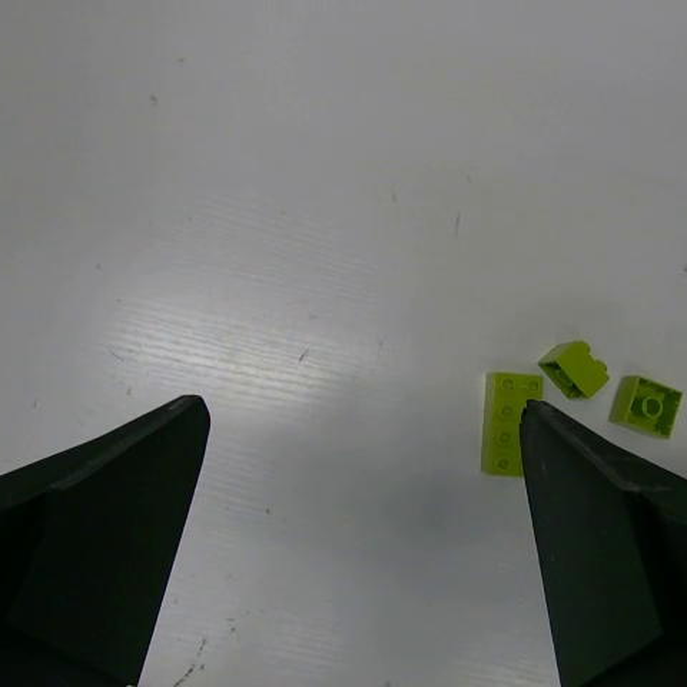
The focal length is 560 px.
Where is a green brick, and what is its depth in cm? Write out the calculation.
Position in the image: (510, 390)
Opposite edges: (505, 476), (516, 373)
Size in pixels = sqrt((516 - 505)^2 + (476 - 373)^2) = 104 px
Real size: about 6.3 cm
Distance = focal length * real size / size in pixels = 560 * 6.3 / 104 = 33.9 cm
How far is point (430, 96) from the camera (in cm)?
38.1
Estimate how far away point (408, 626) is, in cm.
34.7
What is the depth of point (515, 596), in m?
0.353
